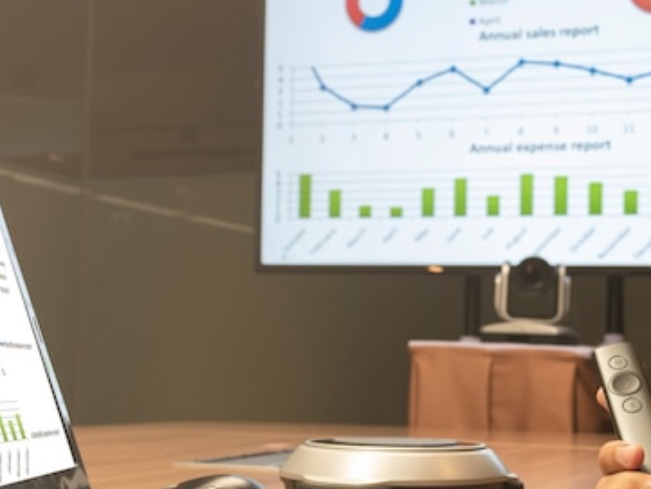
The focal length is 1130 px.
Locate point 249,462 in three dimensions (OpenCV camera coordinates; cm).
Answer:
(-8, 23, 121)

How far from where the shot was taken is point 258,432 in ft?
6.01

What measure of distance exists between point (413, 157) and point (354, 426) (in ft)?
1.74

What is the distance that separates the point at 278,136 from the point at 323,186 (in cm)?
14

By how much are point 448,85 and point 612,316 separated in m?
0.51

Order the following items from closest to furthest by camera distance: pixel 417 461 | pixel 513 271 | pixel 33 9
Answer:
pixel 417 461 → pixel 513 271 → pixel 33 9

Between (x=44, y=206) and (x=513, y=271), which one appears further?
(x=44, y=206)

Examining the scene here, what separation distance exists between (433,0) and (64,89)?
91 centimetres

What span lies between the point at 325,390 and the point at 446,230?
632 millimetres

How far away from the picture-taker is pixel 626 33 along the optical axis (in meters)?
1.95

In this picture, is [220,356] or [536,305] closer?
[536,305]

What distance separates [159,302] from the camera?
2636mm

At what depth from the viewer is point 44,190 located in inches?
98.0

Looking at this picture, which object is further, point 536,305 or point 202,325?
point 202,325

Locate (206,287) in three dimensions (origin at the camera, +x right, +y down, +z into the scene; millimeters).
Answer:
(-268, 98, 2594)

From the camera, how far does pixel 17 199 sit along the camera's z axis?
7.90 feet

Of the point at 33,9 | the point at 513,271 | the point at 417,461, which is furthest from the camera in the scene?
the point at 33,9

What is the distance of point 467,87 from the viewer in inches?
79.9

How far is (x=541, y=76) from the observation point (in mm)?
1986

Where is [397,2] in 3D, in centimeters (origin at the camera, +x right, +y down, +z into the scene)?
(13, -45, 210)

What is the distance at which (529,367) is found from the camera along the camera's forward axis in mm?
1845

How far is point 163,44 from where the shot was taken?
2.64 m

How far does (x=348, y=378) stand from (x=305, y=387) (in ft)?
0.34
